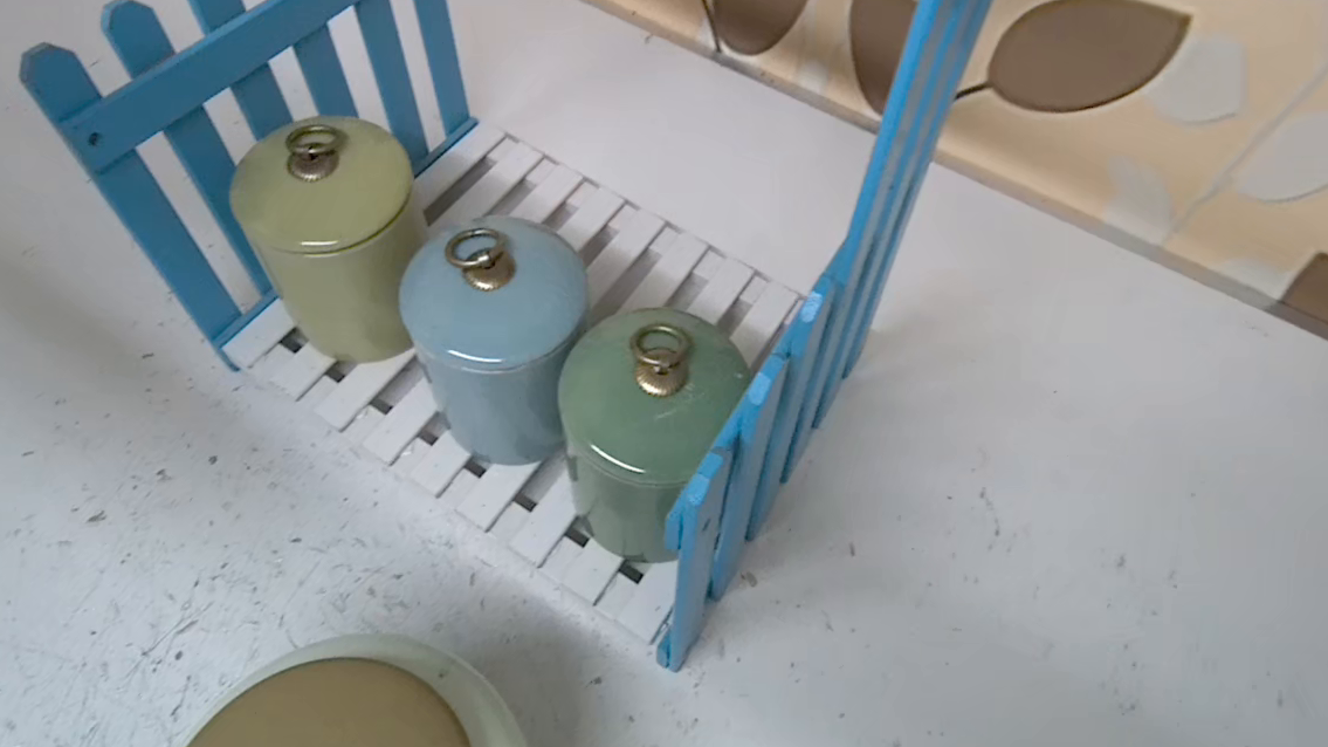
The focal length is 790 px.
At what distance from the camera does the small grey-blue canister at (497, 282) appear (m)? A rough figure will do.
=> It's about 0.33 m away.
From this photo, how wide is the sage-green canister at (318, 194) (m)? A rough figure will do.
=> 0.07 m wide.
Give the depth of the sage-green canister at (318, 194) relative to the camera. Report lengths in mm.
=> Approximately 351 mm.
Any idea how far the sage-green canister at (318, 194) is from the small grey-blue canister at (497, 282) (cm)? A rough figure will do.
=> Roughly 10 cm in a straight line.
